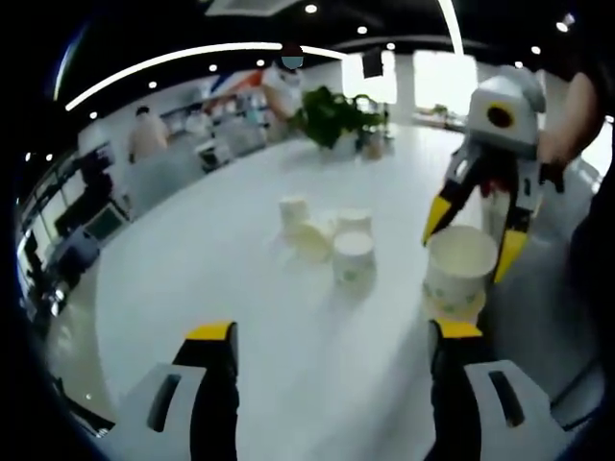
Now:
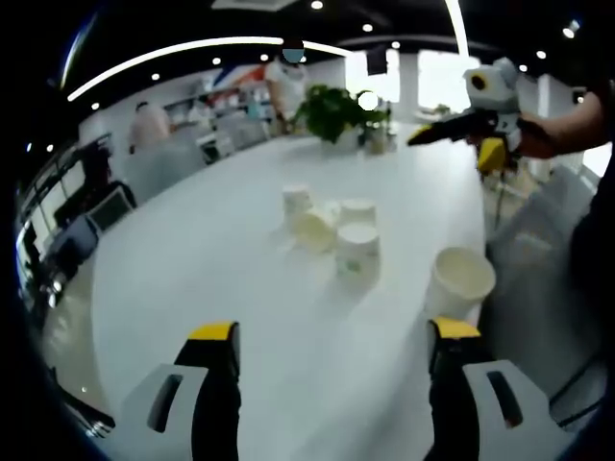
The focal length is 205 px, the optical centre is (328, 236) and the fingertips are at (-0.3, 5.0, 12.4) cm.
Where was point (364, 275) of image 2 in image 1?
[360, 283]
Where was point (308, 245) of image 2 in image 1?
[306, 254]
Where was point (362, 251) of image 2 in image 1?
[358, 262]
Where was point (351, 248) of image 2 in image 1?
[347, 260]
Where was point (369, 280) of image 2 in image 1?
[365, 289]
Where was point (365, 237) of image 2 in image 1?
[360, 249]
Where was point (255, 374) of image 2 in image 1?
[256, 378]
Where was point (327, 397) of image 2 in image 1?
[327, 401]
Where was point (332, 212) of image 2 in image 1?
[329, 223]
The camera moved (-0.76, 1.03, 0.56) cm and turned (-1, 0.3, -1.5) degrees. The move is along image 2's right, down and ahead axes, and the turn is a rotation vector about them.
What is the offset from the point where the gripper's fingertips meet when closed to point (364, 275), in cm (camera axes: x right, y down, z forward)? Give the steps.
Match in image 1: (360, 283)
Lens distortion: small
Corrected for the turn = (360, 283) rotated by (1, -0.3, 1.5) degrees = (358, 280)
Disparity in x = 358 - 364 = -6 px, too small to triangulate
Depth ~ 26.4 cm
Right of the camera ~ 4.8 cm
Down from the camera ~ 5.1 cm
From the fingertips = (right, down, depth) - fingertips = (4.8, 5.1, 26.4) - (-0.3, 5.0, 12.4) = (5.1, 0.1, 14.0) cm
Is that point where the fingertips would close? no
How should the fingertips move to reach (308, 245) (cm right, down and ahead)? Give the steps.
Match in image 1: (306, 254)
Lens distortion: small
Corrected for the turn = (306, 254) rotated by (1, -0.3, 1.5) degrees = (305, 250)
Disparity in y = 250 - 245 = 5 px, too small to triangulate
Depth ~ 35.7 cm
Right of the camera = (x - centre x) * depth / focal length = (308 - 328) * 35.7 / 205 = -3.5 cm
Down from the camera = (y - centre y) * depth / focal length = (245 - 236) * 35.7 / 205 = 1.6 cm
From the fingertips = (right, down, depth) - fingertips = (-3.5, 1.6, 35.7) - (-0.3, 5.0, 12.4) = (-3.2, -3.4, 23.3) cm
Is that point where the fingertips would close? no
